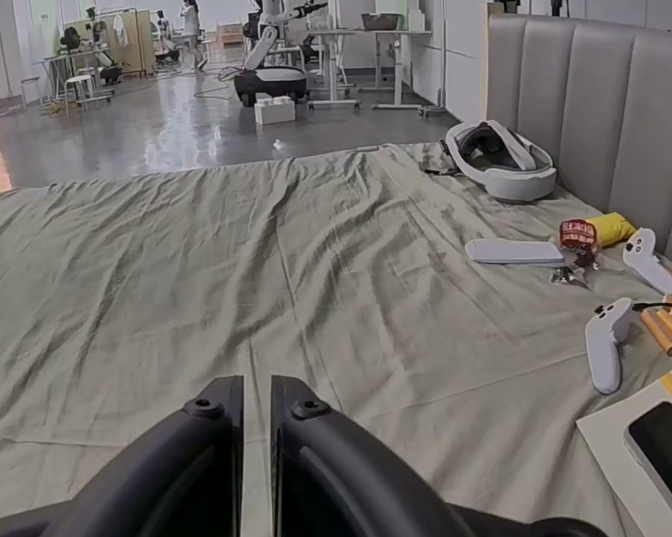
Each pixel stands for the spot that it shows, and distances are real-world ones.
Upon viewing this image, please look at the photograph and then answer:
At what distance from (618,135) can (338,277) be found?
561 millimetres

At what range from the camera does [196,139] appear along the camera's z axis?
3122 mm

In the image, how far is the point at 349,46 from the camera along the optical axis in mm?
4622

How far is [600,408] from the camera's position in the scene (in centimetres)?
37.7

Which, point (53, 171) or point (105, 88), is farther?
point (105, 88)

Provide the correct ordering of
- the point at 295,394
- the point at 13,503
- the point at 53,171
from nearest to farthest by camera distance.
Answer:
the point at 295,394 < the point at 13,503 < the point at 53,171

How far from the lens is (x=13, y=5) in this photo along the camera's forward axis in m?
4.248

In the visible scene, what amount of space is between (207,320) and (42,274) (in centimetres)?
31.0

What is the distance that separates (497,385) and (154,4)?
24.254 ft

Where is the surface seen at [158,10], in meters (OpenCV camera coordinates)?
(-2.725, -4.105, 5.447)

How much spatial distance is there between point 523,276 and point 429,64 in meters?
3.557

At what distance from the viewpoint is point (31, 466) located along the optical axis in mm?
292

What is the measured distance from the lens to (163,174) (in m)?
0.934

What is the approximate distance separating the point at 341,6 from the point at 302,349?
219.29 inches

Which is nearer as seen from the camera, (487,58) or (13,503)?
(13,503)

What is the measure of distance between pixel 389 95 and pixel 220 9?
12.032 feet

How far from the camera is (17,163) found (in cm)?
286.4

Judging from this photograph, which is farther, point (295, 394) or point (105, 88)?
point (105, 88)

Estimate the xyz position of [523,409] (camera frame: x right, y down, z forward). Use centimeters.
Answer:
(18.9, 14.2, 38.8)

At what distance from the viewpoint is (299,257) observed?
0.618m

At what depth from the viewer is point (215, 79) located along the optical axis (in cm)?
525.1

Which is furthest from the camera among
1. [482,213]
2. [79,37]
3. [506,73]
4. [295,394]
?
[79,37]

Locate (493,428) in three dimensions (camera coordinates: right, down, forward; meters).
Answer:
(0.151, 0.152, 0.372)
